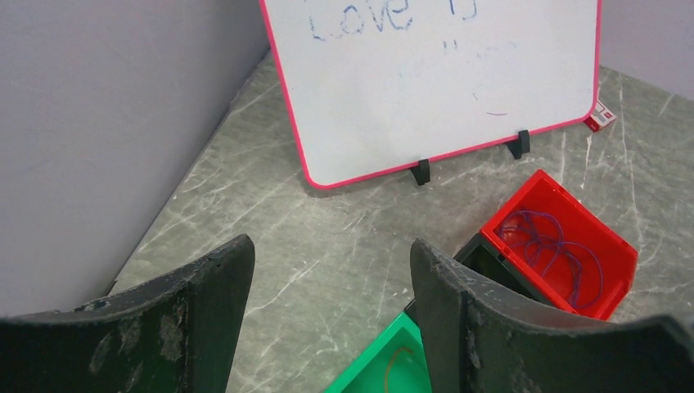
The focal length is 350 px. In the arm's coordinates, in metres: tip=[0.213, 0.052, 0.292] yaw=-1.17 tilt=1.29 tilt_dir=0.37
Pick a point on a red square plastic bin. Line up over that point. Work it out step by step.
Red square plastic bin: pixel (593, 246)
Spot straight below the gripper: (315, 308)
Gap right in the picture: about 0.328 m
Gap up in the picture: about 0.072 m
Picture right, in the arm's axes = (cos(yaw), sin(yaw)) = (cos(-1.17), sin(-1.17)) = (0.390, -0.921)
Picture up, in the arm's axes = (-sin(yaw), cos(yaw)) = (0.921, 0.390)
Move = gap right * picture right + gap up * picture up = 0.328 * (0.390, -0.921) + 0.072 * (0.921, 0.390) = (0.194, -0.274) m
New position = tip + move = (0.213, 0.052) + (0.194, -0.274) = (0.407, -0.222) m
Distance to move = sqrt(0.194^2 + (-0.274)^2) = 0.336 m
Already lined up (within 0.02 m)? 0.336 >= 0.02, so no
